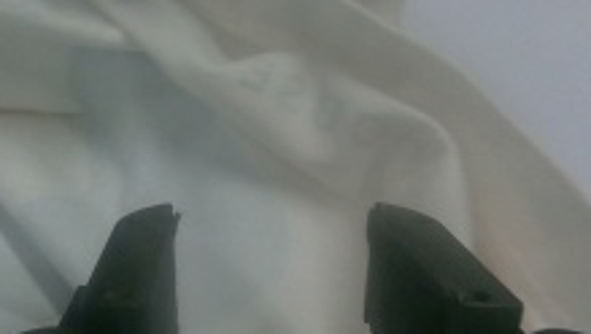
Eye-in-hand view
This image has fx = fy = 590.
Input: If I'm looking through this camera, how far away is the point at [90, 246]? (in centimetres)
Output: In camera coordinates, the point at [90, 246] has a depth of 15.5 centimetres.
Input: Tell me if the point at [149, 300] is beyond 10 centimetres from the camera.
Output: no
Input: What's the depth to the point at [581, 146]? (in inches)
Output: Along the camera's viewing axis, the point at [581, 146] is 9.6 inches out.
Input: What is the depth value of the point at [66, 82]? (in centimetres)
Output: Seen from the camera, the point at [66, 82] lies at a depth of 16.2 centimetres.
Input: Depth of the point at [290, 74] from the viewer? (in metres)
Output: The point at [290, 74] is at a depth of 0.137 metres.
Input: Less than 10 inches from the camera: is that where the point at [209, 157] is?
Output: yes
